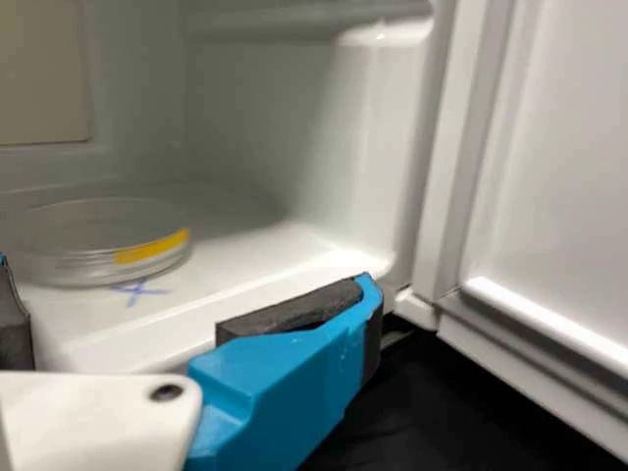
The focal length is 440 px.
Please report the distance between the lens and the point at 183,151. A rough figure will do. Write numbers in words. Four hundred seventy-two millimetres.
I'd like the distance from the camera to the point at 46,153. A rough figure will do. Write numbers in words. Three hundred ninety-five millimetres.
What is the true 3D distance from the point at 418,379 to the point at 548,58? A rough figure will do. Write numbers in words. One hundred ninety-five millimetres.
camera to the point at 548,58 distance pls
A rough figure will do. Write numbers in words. One hundred ninety-five millimetres.
